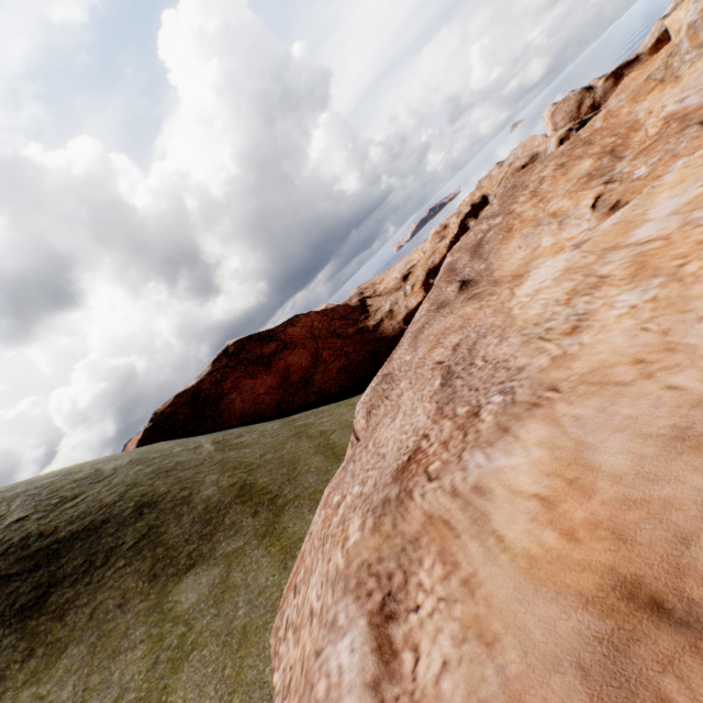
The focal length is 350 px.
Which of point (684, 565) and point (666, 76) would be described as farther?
point (666, 76)

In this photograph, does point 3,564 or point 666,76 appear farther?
point 666,76

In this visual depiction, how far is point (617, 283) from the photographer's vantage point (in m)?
7.13

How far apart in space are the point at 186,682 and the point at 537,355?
9429mm

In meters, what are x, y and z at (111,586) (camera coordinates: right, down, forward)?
(-7.14, 6.98, 10.46)

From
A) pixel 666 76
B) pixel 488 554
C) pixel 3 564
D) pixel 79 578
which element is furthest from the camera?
pixel 666 76

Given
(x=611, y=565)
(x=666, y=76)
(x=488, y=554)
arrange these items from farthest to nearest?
(x=666, y=76) > (x=488, y=554) > (x=611, y=565)

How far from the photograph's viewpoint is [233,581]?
358 inches

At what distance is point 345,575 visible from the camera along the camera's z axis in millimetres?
5031

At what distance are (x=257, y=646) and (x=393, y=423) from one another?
541 cm

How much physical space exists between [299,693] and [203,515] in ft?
29.1

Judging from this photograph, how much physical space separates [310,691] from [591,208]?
57.1 ft

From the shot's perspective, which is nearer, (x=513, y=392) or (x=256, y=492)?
(x=513, y=392)

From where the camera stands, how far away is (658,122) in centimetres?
1592

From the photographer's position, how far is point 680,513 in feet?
11.3

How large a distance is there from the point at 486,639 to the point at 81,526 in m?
15.1

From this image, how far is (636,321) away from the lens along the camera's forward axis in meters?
5.98

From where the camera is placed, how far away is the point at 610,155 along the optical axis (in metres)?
17.4

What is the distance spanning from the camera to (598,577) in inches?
134

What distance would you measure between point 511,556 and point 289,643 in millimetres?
4386

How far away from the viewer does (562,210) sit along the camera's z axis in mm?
15883

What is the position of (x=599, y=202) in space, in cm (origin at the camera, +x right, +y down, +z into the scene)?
(996, -599, 1414)

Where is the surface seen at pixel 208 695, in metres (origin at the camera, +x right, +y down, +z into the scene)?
(-2.58, 6.19, 6.32)
